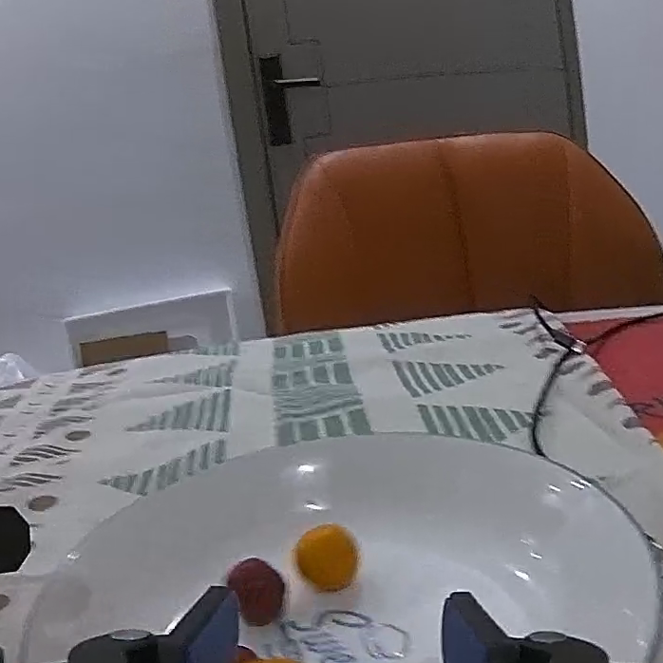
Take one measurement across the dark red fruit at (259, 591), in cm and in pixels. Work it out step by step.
True size ≈ 2.4 cm
Endpoints: (245, 560), (272, 620)
Apparent size = √((272 - 245)² + (620 - 560)²) = 66 px
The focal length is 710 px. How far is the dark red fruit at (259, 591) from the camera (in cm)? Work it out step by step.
Depth = focal length × true size / apparent size = 710 × 2.4 / 66 = 25.8 cm
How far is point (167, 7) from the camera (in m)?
1.477
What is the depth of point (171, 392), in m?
0.509
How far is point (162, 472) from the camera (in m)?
0.392
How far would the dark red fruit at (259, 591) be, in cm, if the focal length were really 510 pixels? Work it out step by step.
Depth = focal length × true size / apparent size = 510 × 2.4 / 66 = 18.5 cm
